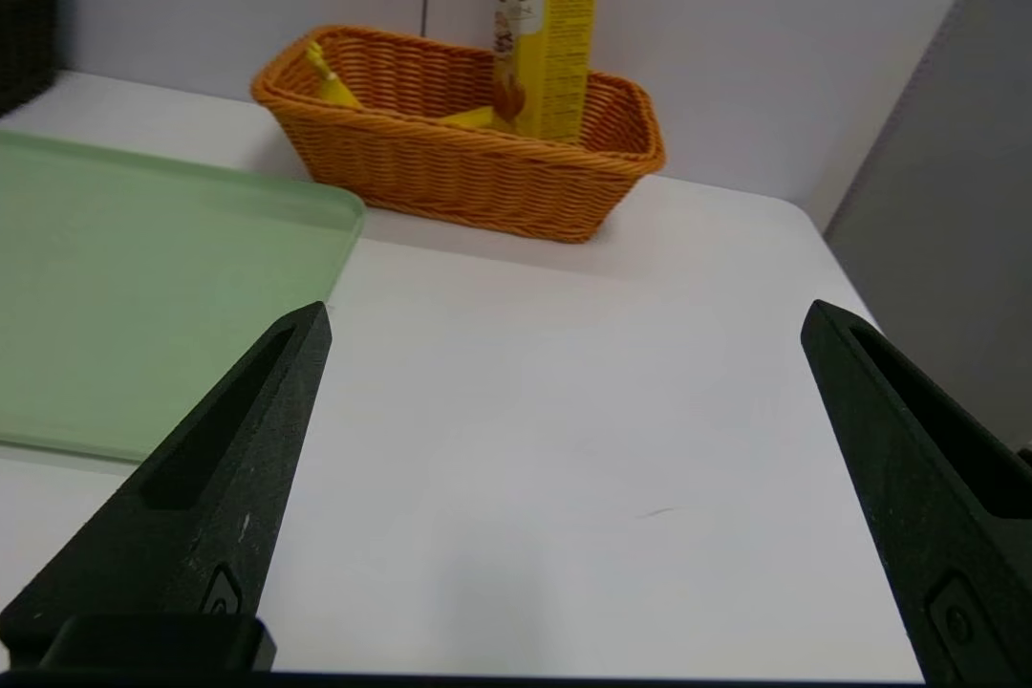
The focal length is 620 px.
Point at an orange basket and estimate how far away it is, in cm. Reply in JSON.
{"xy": [482, 178], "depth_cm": 44.4}
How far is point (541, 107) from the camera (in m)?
0.445
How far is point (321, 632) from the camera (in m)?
0.241
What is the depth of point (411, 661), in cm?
23.8
